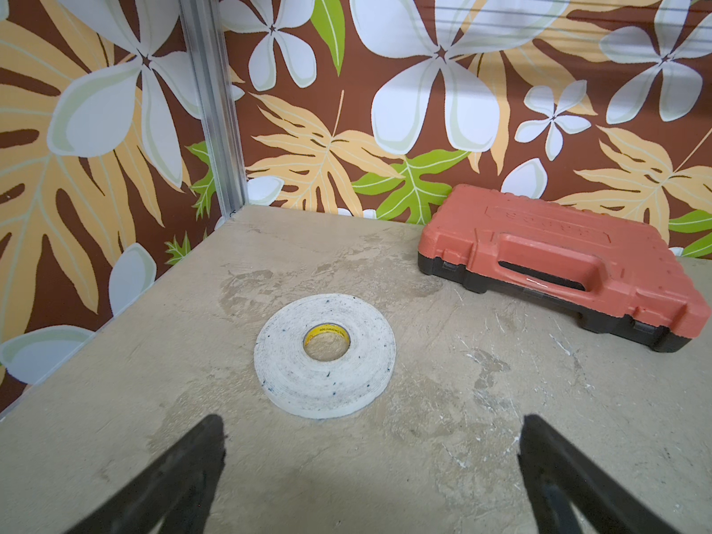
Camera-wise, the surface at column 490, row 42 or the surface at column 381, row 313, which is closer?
the surface at column 381, row 313

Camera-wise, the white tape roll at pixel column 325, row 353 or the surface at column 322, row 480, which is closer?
the surface at column 322, row 480

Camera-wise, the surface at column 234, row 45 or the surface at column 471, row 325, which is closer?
the surface at column 471, row 325

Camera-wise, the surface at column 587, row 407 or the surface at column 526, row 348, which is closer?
the surface at column 587, row 407

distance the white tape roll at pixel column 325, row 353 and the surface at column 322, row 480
approx. 9.2 cm

